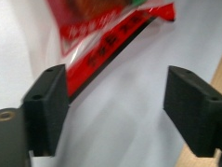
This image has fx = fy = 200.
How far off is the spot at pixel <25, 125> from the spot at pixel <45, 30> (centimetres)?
9.4 centimeters
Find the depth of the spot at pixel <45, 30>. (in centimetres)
14.5 centimeters
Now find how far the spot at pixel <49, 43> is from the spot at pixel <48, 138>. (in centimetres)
8.4 centimeters
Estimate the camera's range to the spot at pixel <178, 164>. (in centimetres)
11.6 centimeters
